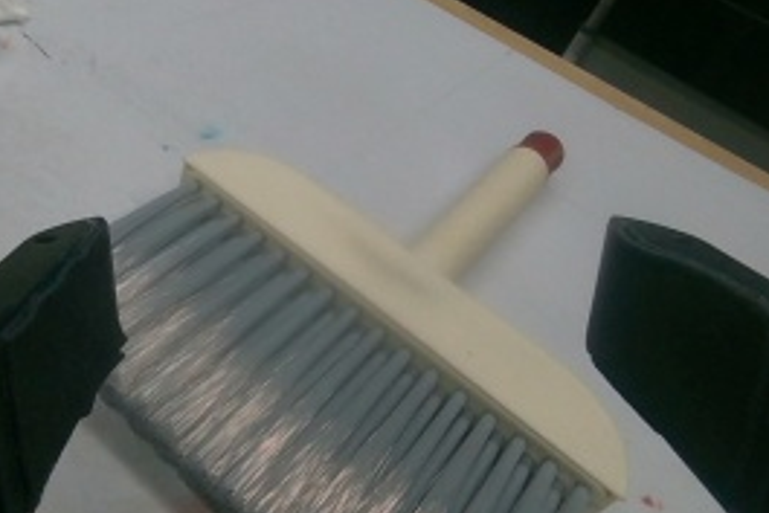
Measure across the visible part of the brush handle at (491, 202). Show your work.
Physical size ≈ 2.1 cm
Opposite edges: (473, 184), (510, 221)
Size in pixels = √((510 - 473)² + (221 - 184)²) = 52 px
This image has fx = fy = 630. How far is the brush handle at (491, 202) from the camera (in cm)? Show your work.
Distance from the camera = focal length · physical size / size in pixels = 630 · 2.1 / 52 = 25.4 cm
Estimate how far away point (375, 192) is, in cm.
26.5
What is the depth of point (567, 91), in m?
0.41
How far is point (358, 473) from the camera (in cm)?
15.5
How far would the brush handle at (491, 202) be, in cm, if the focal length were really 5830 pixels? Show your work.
Distance from the camera = focal length · physical size / size in pixels = 5830 · 2.1 / 52 = 235.4 cm
